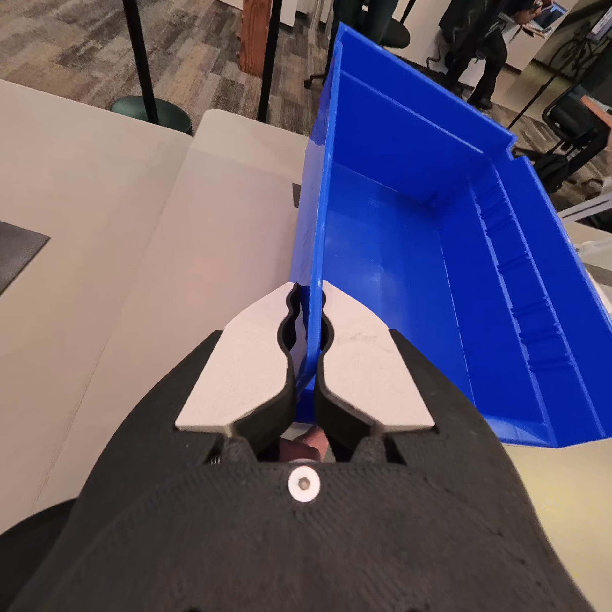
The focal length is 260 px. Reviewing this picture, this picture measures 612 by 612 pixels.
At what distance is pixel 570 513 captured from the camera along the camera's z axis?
0.774 ft

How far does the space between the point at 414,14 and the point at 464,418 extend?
470.8 centimetres

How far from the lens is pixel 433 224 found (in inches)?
12.69

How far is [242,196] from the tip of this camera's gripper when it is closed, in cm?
23.1

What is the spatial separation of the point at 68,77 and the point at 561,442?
2.342 m

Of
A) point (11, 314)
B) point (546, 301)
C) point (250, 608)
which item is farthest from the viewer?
point (11, 314)

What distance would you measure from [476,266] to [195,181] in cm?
33.0

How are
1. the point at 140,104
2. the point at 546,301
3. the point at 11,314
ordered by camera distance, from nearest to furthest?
the point at 546,301 < the point at 11,314 < the point at 140,104

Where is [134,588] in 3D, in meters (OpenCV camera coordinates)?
(-0.025, 0.041, 0.038)

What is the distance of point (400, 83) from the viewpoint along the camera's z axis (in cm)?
23.3

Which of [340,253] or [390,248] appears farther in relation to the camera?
[390,248]

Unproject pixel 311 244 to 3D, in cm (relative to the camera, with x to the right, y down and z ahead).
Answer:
(0.3, -3.0, 12.7)

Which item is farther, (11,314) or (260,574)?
(11,314)

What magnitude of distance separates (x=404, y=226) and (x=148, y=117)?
161.3 cm

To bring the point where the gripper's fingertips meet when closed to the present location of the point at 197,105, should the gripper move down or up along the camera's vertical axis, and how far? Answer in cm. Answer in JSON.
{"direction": "up", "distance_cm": 126.2}

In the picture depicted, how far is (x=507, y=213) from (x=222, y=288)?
287mm

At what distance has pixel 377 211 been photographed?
0.290m

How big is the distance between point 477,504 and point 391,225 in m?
0.280

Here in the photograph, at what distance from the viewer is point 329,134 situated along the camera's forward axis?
149mm

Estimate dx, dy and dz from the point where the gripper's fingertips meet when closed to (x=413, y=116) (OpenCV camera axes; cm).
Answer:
(10.6, -17.7, 11.1)

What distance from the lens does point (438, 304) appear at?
10.46 inches

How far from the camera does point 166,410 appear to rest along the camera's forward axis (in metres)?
0.066

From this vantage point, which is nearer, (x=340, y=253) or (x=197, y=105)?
(x=340, y=253)

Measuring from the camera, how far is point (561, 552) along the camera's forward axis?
217mm

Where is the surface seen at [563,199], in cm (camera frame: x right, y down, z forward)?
(272.1, -112.7, 271.4)

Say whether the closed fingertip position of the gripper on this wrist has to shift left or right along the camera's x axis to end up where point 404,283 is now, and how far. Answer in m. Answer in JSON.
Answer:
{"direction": "right", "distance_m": 0.099}

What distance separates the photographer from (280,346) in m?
0.086
